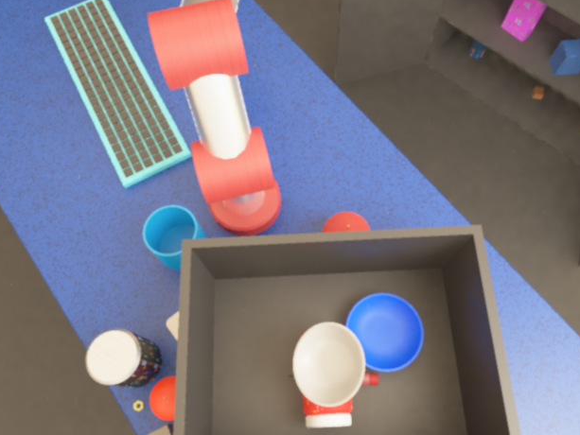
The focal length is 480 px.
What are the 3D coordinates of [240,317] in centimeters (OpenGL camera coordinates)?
(-7.9, -16.0, -77.0)

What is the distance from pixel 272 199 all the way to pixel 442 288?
315 millimetres

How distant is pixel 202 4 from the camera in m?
0.58

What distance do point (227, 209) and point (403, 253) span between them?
298 millimetres

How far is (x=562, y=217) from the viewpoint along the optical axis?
1.62 meters

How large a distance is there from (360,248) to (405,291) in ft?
0.52

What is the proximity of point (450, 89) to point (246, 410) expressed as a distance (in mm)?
1519

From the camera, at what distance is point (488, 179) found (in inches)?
66.25

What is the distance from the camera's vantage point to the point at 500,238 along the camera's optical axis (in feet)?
5.25

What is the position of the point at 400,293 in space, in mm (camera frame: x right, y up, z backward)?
(180, -124, -772)

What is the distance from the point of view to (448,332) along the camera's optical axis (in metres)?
0.75

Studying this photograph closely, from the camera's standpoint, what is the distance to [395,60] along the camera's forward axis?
1.81 meters

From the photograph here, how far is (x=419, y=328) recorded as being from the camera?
72.6 cm

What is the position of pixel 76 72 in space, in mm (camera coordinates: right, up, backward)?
(-412, 280, -946)

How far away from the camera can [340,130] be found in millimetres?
894

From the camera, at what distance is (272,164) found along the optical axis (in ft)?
2.87
